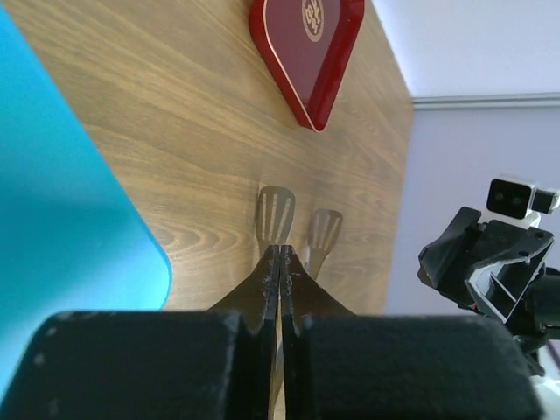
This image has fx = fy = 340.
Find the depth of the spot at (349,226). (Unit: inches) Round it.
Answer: 23
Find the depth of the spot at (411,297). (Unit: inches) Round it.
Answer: 38
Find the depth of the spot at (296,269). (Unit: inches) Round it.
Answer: 4
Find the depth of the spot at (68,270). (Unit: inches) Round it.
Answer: 5
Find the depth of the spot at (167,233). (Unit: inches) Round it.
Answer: 10
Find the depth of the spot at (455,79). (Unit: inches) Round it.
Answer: 32
